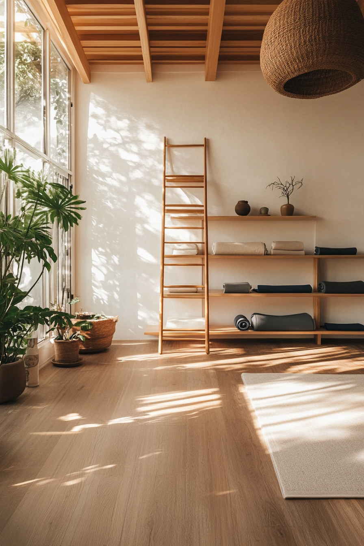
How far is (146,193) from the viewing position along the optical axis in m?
5.45

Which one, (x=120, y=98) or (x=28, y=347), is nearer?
(x=28, y=347)

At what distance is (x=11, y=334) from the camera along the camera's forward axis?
3139 millimetres

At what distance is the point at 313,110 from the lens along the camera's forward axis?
5.40m

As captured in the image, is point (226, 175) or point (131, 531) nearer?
point (131, 531)

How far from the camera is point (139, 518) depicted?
1783 millimetres

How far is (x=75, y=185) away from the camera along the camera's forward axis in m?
5.43

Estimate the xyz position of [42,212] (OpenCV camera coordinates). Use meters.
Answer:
(-1.16, -0.50, 3.44)

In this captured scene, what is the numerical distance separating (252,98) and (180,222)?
1885 millimetres

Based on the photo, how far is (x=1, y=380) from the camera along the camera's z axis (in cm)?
306

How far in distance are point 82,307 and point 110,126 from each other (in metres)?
2.43

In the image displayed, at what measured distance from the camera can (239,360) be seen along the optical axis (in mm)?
4480

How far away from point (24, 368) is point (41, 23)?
3.47 m

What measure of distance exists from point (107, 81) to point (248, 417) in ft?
15.0

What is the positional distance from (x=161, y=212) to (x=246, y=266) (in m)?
1.34

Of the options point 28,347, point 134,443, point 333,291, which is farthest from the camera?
point 333,291

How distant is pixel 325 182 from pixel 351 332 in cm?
198

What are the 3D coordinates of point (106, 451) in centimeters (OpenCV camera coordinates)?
(-44, 104, 239)

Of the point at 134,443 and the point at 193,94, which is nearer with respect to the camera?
the point at 134,443

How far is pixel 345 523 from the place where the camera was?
1.75 m

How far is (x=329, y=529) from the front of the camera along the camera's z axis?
1713mm

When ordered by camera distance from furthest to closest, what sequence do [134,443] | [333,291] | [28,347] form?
[333,291]
[28,347]
[134,443]

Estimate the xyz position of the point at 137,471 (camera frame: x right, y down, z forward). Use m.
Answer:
(-0.23, 1.05, 2.18)
